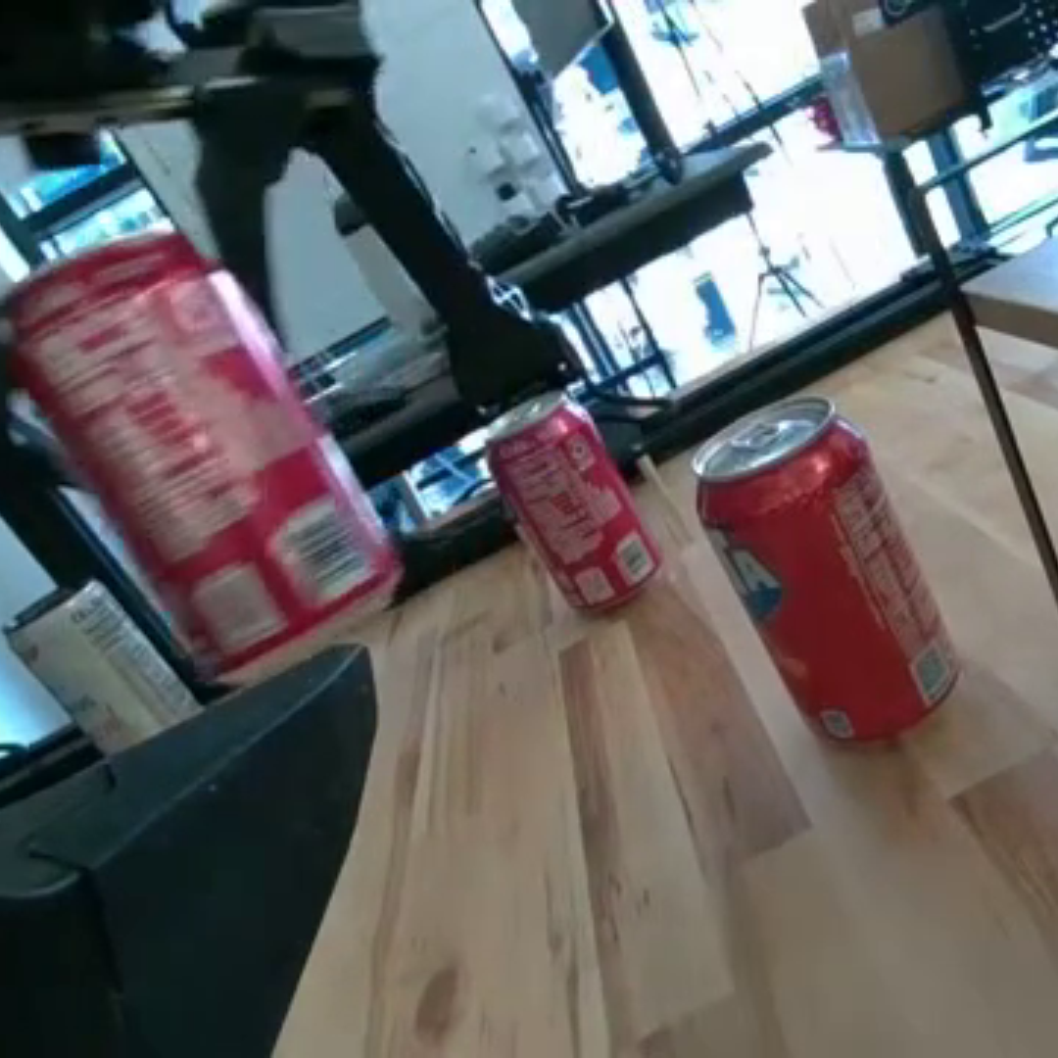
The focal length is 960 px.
Input: Can you tell me which is farther away, the red Coca-Cola can at pixel x=794, y=501 or the red cola can at pixel x=148, y=357?
Output: red Coca-Cola can
Input: Quick check: width of the red Coca-Cola can at pixel x=794, y=501, in cm? Just the number.
Output: 6.0
Input: open gripper how much for the red cola can at pixel x=148, y=357, in cm? Just the number.
Output: 5.7
Input: How big is the red cola can at pixel x=148, y=357 along its longest side, in cm? Just the number.
Output: 11.4
